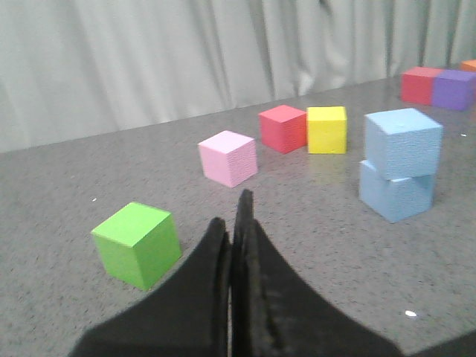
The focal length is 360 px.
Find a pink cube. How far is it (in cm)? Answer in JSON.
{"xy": [227, 152], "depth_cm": 52.3}
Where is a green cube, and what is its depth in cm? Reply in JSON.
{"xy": [136, 241], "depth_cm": 36.4}
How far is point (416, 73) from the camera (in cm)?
75.9
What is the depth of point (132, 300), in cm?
37.7
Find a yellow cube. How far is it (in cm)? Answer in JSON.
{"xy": [326, 120], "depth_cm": 58.5}
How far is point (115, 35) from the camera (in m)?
0.739
